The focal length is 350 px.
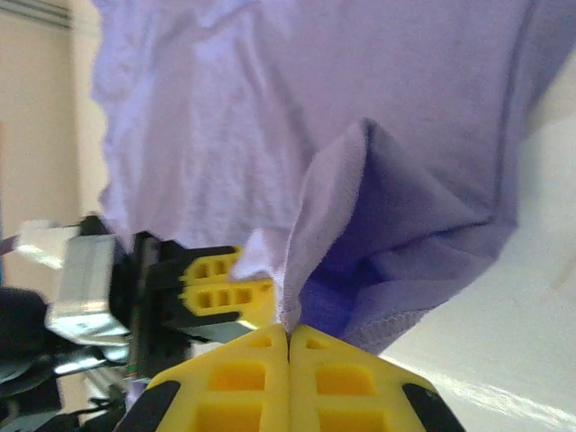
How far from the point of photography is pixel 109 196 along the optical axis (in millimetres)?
580

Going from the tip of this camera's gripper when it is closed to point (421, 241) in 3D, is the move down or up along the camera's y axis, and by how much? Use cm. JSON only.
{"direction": "up", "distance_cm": 2.1}

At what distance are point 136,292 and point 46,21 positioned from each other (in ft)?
2.67

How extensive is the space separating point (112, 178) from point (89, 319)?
0.46 meters

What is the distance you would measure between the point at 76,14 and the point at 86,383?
2.472 feet

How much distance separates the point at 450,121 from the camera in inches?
7.23

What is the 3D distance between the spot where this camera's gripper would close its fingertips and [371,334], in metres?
0.05

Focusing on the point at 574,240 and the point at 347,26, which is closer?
the point at 574,240

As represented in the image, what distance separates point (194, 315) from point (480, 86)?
0.20 meters

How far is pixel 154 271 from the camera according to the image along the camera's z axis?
0.739 ft

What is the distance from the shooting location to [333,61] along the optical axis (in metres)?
0.24

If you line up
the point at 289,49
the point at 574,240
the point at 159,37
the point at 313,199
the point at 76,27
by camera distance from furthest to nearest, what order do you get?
the point at 76,27, the point at 159,37, the point at 289,49, the point at 574,240, the point at 313,199

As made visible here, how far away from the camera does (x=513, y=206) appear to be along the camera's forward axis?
0.16 m

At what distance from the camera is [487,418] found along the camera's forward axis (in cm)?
17.8

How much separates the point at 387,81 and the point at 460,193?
79 mm

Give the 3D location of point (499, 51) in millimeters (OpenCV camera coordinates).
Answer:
(101, -78, 166)

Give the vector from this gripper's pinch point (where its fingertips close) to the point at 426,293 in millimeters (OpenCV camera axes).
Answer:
(61, 1, 63)

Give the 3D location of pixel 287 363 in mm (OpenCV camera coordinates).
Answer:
(0, 30, 71)

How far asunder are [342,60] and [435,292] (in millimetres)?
157

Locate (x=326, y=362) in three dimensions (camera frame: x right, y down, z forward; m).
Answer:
(0.008, 0.030, 0.072)

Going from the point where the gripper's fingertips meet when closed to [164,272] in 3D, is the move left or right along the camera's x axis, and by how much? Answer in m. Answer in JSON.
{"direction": "left", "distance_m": 0.079}

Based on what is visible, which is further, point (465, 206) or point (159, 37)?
point (159, 37)

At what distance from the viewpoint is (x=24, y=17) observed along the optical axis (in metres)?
0.72

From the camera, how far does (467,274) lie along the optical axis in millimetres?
165

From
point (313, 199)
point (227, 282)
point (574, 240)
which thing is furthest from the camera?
point (227, 282)

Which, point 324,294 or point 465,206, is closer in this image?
point 324,294

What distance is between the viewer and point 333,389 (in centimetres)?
7.3
